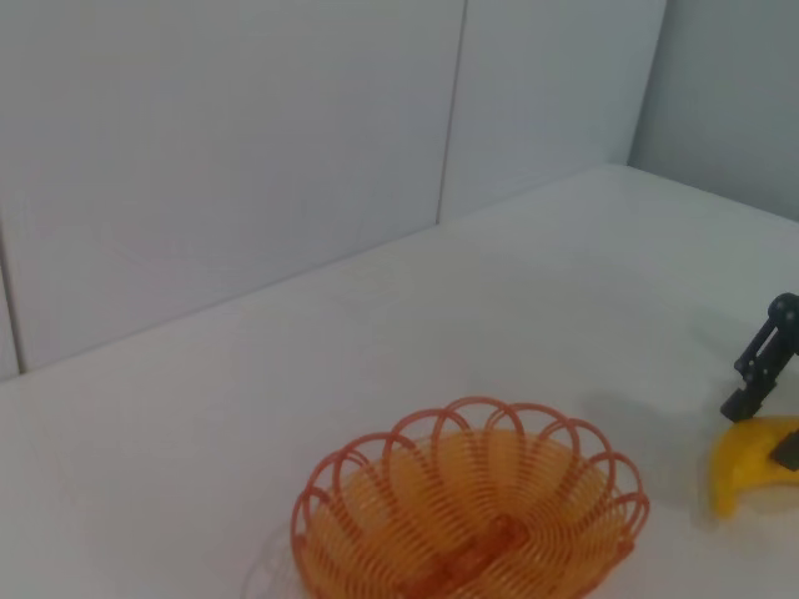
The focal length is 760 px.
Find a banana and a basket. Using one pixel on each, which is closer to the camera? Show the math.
Banana: at (745, 464), depth ≈ 42.6 cm
Basket: at (476, 507), depth ≈ 38.1 cm
Comparison: 38.1 < 42.6
Closer to the camera: basket
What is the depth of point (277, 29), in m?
0.50
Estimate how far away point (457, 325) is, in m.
0.57
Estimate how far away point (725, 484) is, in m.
0.42
